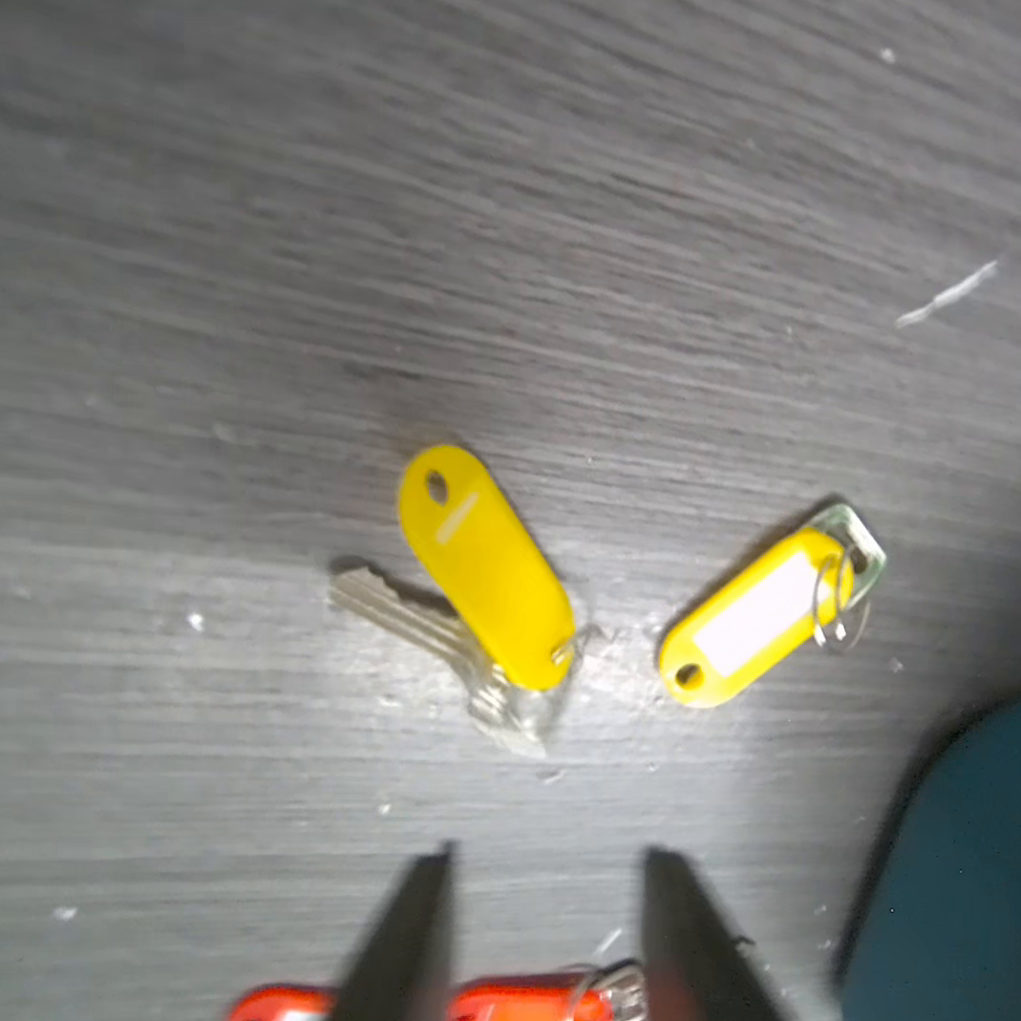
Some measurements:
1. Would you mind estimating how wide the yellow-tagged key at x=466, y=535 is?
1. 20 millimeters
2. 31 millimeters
1
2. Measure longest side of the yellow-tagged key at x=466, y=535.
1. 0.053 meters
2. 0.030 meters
1
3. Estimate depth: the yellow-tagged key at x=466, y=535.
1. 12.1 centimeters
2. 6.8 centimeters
1
